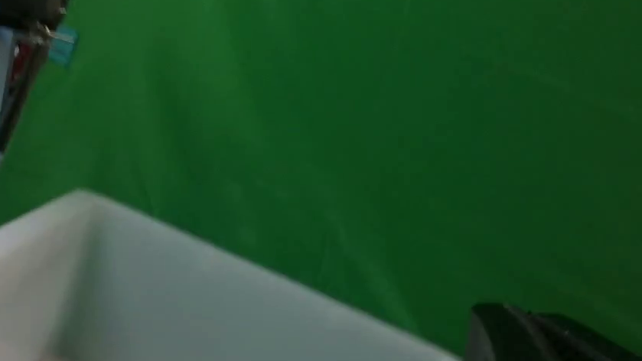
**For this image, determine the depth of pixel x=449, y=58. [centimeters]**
66.7 centimeters

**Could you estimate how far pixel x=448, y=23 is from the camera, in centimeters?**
66.6 centimeters

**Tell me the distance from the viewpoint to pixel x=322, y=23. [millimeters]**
655 millimeters

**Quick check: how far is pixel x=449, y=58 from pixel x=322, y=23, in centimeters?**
12.5 centimeters

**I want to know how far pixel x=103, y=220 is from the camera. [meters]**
0.609 meters

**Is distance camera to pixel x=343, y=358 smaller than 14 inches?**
No

